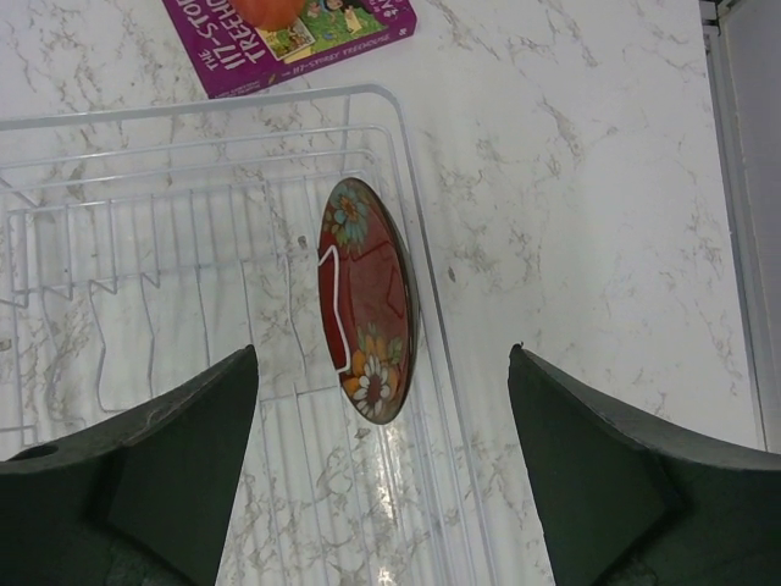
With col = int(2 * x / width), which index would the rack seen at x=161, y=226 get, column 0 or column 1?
Column 0.

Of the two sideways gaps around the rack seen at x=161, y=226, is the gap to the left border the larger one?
No.

